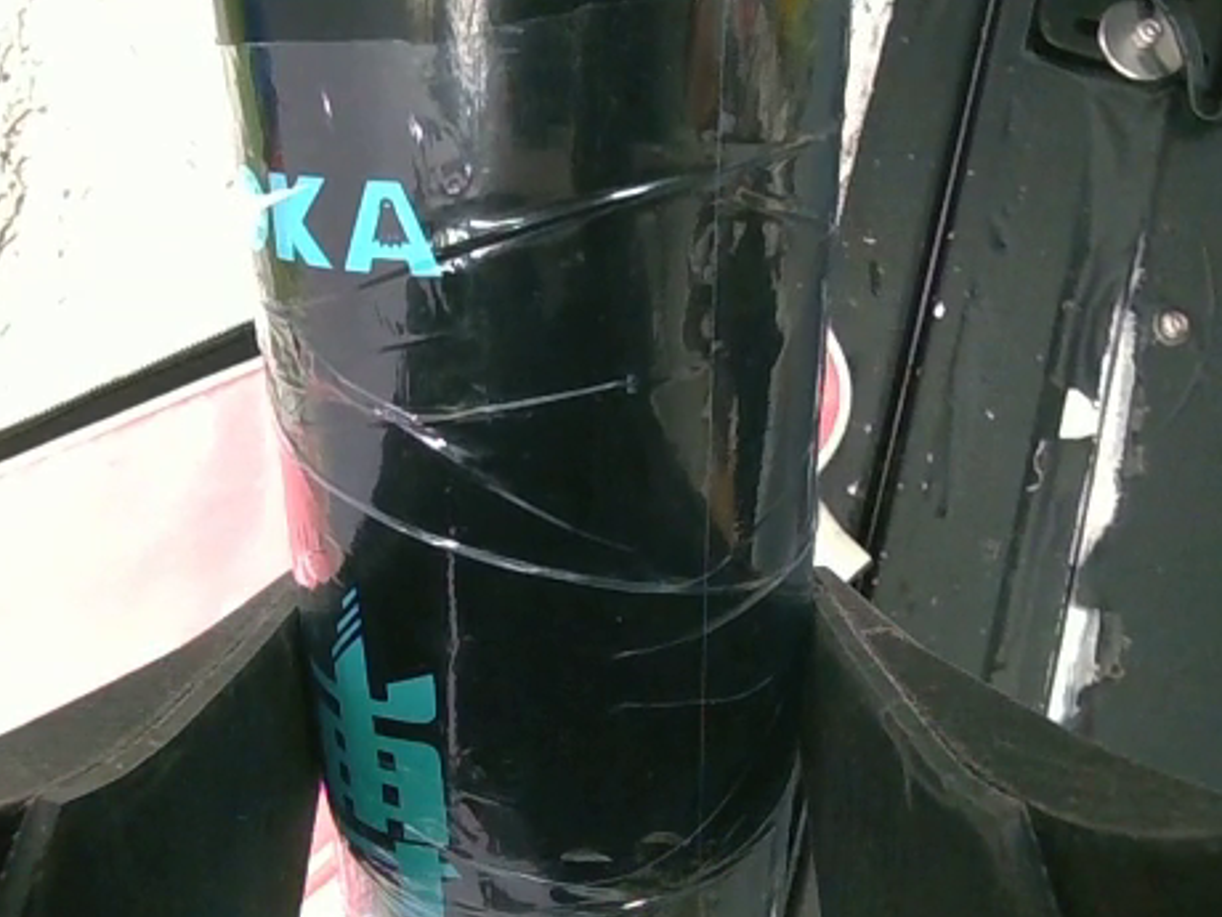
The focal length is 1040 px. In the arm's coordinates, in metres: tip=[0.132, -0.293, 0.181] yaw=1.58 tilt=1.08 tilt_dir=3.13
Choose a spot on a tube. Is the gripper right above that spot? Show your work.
Tube: at (553, 344)
Where the gripper would land: (568, 593)
Gap right in the picture ≈ -0.001 m
Gap up in the picture ≈ 0.018 m
Picture right, in the arm's axes = (cos(yaw), sin(yaw)) = (cos(1.58), sin(1.58)) = (-0.009, 1.000)
Picture up, in the arm's axes = (-sin(yaw), cos(yaw)) = (-1.000, -0.009)
Move = gap right × picture right + gap up × picture up = -0.001 × (-0.009, 1.000) + 0.018 × (-1.000, -0.009) = (-0.018, -0.001) m
Goal = tip + move = (0.132, -0.293) + (-0.018, -0.001) = (0.114, -0.294) m
Length of the move = √((-0.018)² + (-0.001)²) = 0.018 m
Lined up (within 0.02 m)? 0.018 < 0.02, so yes
